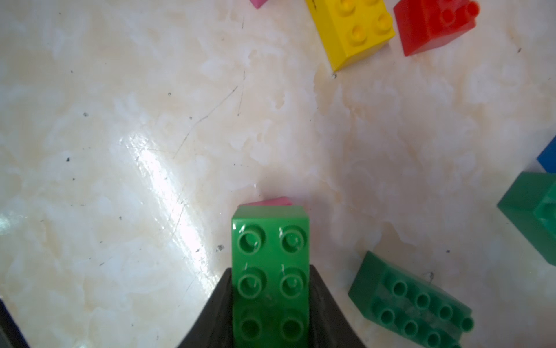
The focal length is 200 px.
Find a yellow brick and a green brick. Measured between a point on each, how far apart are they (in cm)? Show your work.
Yellow brick: pixel (354, 23), depth ~ 10.7 cm
Green brick: pixel (396, 300), depth ~ 11.3 cm
Difference in the image plane ~ 14.8 cm
Depth difference = 11.3 - 10.7 = 0.6 cm
Total distance = sqrt(difference in the image plane**2 + depth difference**2) = sqrt(14.8**2 + 0.6**2) = 14.8 cm
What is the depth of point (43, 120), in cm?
10.8
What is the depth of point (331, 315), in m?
0.063
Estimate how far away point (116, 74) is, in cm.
11.2
